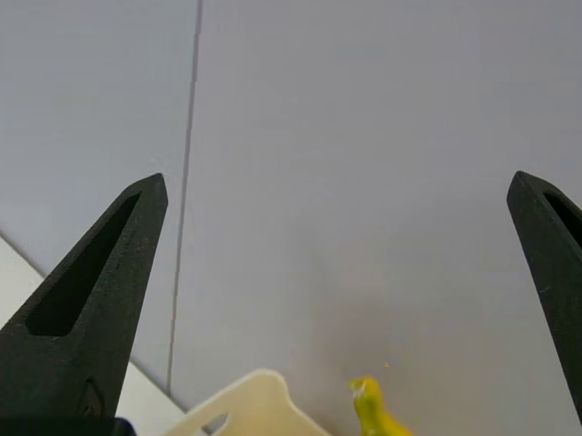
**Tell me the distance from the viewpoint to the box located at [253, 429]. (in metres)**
0.307

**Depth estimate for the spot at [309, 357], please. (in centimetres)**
29.1

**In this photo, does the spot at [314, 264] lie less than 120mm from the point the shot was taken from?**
no

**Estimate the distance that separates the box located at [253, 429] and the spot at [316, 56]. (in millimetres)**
228

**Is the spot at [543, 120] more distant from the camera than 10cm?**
yes

